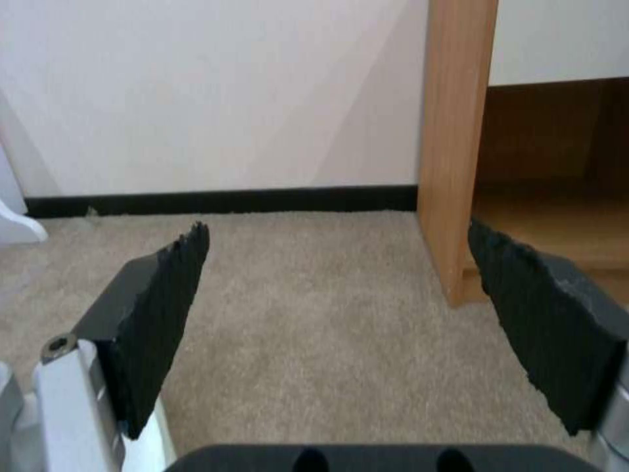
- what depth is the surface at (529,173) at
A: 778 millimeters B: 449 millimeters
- A: 778 millimeters
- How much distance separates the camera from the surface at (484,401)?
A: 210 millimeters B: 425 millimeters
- B: 425 millimeters
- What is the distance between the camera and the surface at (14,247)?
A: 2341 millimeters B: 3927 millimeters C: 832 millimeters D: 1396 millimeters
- C: 832 millimeters
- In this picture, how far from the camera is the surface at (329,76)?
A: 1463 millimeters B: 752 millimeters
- B: 752 millimeters
